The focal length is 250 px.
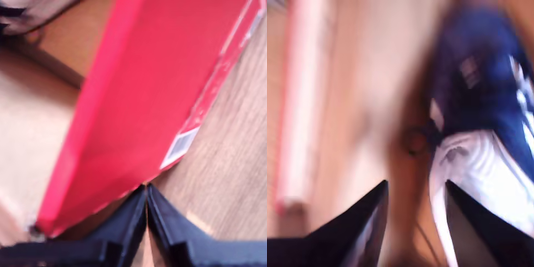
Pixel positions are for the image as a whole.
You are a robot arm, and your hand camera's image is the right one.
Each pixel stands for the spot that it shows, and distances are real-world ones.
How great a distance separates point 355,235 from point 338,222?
11 millimetres

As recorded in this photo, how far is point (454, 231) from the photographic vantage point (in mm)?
111

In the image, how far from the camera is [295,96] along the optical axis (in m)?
0.34

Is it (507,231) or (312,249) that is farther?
(507,231)

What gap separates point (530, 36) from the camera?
214 mm

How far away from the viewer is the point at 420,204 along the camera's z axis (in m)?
0.28

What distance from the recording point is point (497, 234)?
7.9cm

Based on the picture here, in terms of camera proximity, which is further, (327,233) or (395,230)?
(395,230)

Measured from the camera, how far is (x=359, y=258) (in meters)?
0.09

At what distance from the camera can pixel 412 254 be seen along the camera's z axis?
11.10 inches

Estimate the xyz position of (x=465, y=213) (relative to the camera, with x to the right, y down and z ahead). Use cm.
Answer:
(2.4, 3.0, 9.4)

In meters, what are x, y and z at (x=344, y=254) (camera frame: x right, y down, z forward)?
(-0.016, 0.034, 0.072)

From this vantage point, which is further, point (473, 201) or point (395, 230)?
point (395, 230)

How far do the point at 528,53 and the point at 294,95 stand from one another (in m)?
0.28

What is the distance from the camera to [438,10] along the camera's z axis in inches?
9.65

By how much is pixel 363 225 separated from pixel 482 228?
0.04 m
